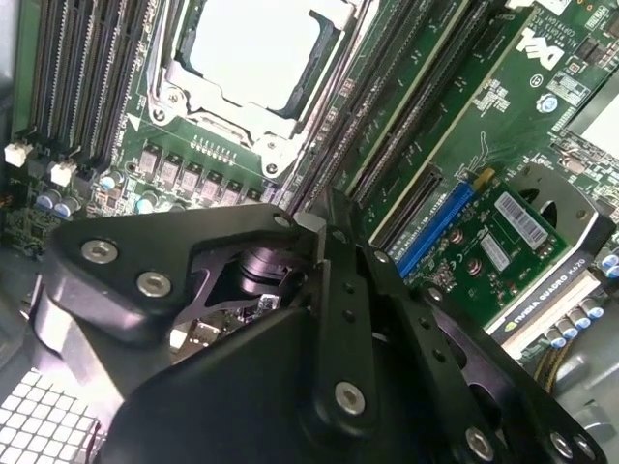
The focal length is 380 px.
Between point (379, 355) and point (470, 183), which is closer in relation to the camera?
point (379, 355)

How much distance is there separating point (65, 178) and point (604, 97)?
0.772 ft

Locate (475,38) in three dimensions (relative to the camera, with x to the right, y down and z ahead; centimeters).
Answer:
(6.5, -7.4, 14.7)

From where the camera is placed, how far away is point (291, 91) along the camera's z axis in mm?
160

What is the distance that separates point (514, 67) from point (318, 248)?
0.384 ft

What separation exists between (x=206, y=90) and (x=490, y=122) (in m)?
0.125

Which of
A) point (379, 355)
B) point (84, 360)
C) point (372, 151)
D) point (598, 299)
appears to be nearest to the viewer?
point (84, 360)

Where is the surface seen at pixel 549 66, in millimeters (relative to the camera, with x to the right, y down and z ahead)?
(100, -67, 156)

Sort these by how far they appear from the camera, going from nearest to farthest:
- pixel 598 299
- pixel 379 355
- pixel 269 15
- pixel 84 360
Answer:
pixel 84 360, pixel 379 355, pixel 269 15, pixel 598 299

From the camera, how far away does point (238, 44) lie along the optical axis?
0.150 m

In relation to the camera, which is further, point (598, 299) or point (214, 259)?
point (598, 299)

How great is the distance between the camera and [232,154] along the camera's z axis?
0.596ft

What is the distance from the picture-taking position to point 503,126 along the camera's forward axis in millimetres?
170

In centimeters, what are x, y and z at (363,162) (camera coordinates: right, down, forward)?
(2.6, -3.1, 18.0)

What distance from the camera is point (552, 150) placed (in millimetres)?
174

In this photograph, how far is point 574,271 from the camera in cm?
12.5

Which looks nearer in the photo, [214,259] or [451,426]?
[451,426]

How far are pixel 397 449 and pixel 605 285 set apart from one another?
0.203 meters

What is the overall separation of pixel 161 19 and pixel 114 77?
0.107ft

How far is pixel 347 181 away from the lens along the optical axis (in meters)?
0.185

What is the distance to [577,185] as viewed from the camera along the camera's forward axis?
183 mm

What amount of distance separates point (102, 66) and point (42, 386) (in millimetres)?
146

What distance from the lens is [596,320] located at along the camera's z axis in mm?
219
